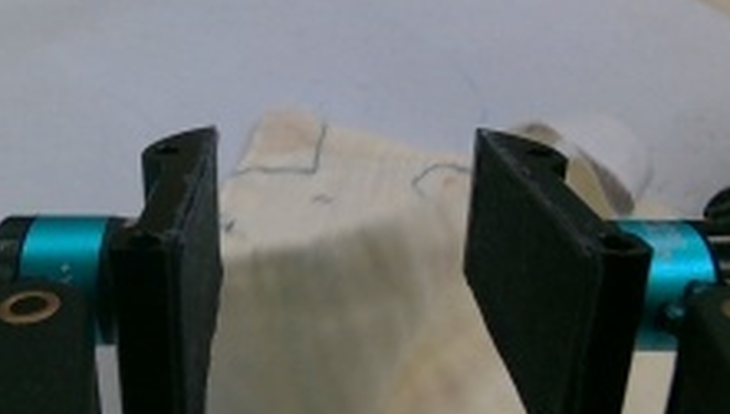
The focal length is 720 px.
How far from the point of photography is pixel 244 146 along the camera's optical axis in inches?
9.48

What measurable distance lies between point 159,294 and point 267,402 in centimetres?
9.9

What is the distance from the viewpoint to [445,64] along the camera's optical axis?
0.308m

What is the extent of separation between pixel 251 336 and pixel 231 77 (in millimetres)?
132

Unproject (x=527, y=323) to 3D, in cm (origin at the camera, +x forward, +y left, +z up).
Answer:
(9.1, -1.9, -1.4)

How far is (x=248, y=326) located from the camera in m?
0.158

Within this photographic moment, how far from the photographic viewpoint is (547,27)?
1.155 feet

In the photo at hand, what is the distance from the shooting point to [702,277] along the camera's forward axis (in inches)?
3.23

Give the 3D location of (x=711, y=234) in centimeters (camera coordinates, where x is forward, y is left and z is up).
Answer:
(8.6, -3.9, -0.3)

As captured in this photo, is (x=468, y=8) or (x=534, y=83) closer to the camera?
(x=534, y=83)

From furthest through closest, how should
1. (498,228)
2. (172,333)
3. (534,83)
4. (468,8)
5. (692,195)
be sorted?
(468,8), (534,83), (692,195), (498,228), (172,333)

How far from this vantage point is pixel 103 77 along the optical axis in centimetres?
24.3

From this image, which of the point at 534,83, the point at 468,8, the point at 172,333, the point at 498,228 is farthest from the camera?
the point at 468,8

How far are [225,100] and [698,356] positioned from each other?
20.6 centimetres

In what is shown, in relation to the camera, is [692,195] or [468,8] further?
[468,8]

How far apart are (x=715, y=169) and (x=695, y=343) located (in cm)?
26.5

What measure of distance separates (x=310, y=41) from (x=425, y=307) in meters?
0.165

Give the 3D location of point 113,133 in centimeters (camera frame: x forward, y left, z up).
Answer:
(22.7, 8.3, 2.4)

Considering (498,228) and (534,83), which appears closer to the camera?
(498,228)

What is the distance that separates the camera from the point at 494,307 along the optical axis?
3.98 inches

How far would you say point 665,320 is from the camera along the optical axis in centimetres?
8.1

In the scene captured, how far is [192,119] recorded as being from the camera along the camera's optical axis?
9.50 inches

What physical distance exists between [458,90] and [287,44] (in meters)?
0.073
